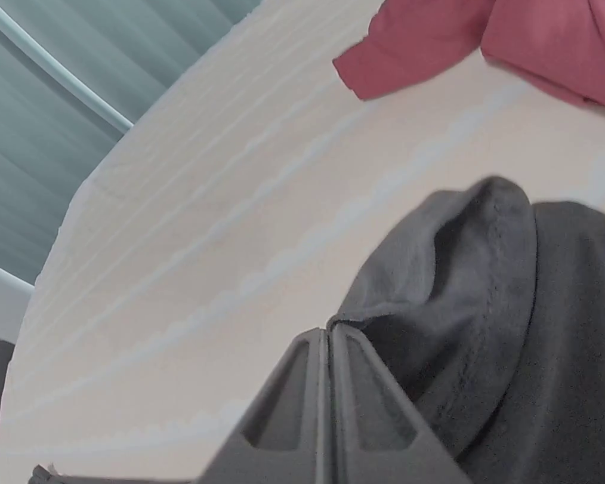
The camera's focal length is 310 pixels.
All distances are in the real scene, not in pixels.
dist the spot at column 116, row 57 to the spot at column 516, row 6?
Just about 138.5 centimeters.
How far does the spot at column 588, row 50 lie from the point of view of this shot?
The camera is 8.6 centimeters from the spot at column 588, row 50.
How far is the spot at column 116, row 57 from me, looking through this camera?
That's 99.5 centimeters.
Of the two, the spot at column 487, row 74 and the spot at column 58, row 194, which one is farther back?
The spot at column 58, row 194 is further.
Taking depth into account, what's the distance between the spot at column 460, row 138 and the spot at column 156, row 197?
Close to 39.2 centimeters.
Which one's further back, the spot at column 516, row 6 or the spot at column 156, row 197?
My answer is the spot at column 156, row 197.
In this image, is the spot at column 460, row 138 over 20 centimeters away from the camera?
No.
Please give distance of the spot at column 487, row 74 from the spot at column 58, row 194.
I'd say 189.9 centimeters.
